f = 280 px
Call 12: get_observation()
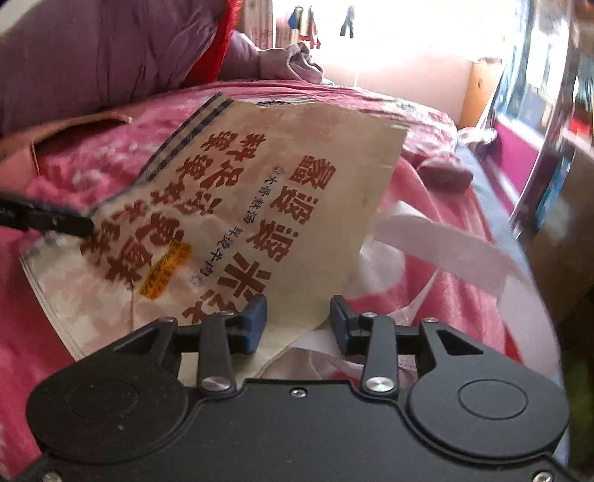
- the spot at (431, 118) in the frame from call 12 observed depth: 27.7 inches
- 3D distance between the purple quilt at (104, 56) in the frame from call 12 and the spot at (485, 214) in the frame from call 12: 33.7 inches
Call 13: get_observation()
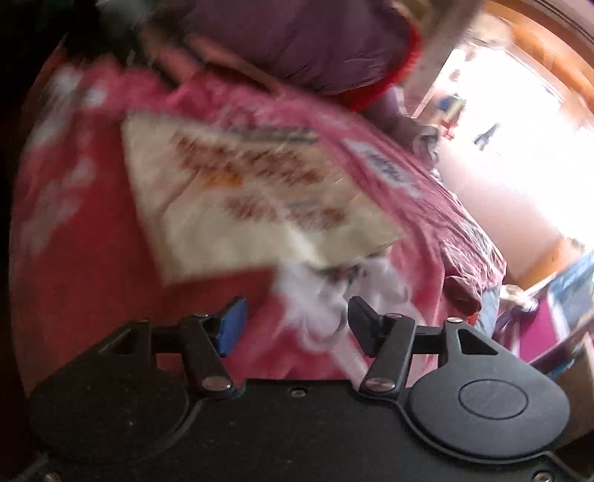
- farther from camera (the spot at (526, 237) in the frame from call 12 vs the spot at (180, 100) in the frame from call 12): the spot at (526, 237) in the frame from call 12
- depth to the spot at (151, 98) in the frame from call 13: 12.1 inches
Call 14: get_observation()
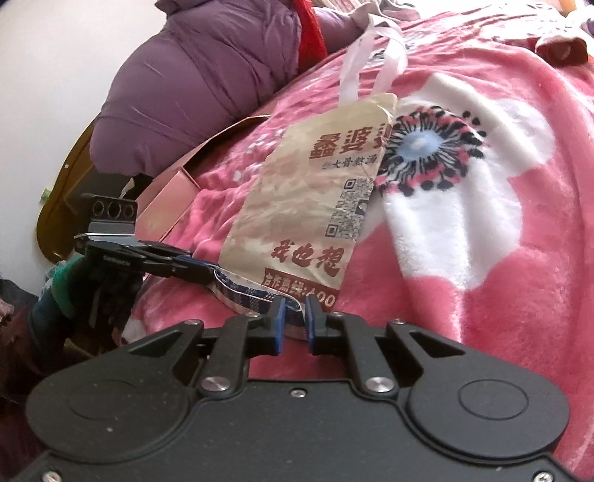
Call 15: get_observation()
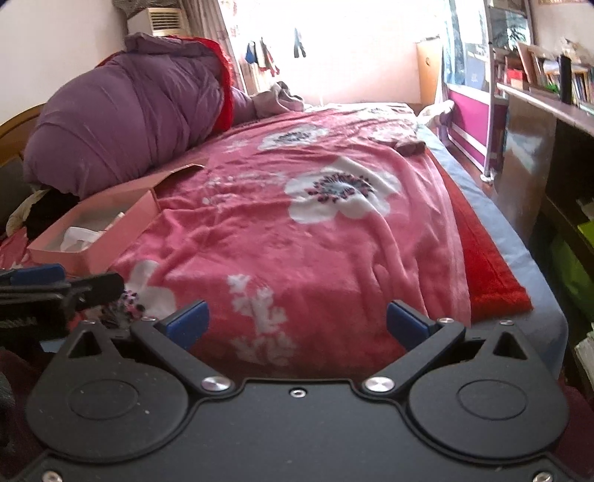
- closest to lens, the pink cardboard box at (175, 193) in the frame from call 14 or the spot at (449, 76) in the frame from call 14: the spot at (449, 76) in the frame from call 14
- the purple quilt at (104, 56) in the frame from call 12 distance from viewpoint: 17.4 inches
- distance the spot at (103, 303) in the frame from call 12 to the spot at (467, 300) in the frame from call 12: 9.6 inches
